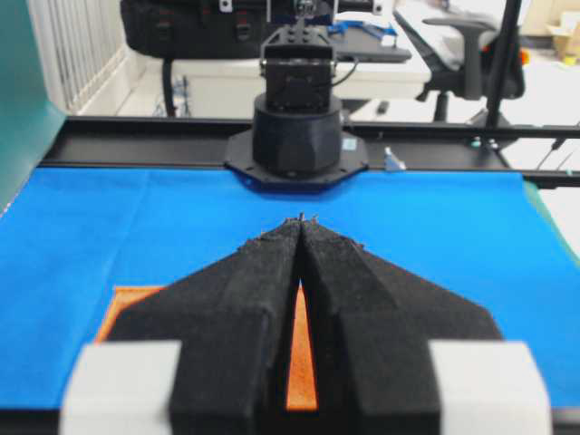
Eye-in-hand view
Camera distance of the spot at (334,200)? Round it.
77 cm
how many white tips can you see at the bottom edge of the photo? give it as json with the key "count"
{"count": 2}
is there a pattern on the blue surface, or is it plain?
the blue surface looks plain, with no pattern on it.
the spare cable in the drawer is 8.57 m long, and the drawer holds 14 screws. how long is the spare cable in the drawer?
the spare cable is 8.57 m long.
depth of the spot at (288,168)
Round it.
76 cm
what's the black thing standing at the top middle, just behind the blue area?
it looks like the base and lower part of a black robot arm.
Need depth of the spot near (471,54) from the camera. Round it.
139 cm
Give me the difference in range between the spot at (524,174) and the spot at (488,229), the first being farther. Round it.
11 cm
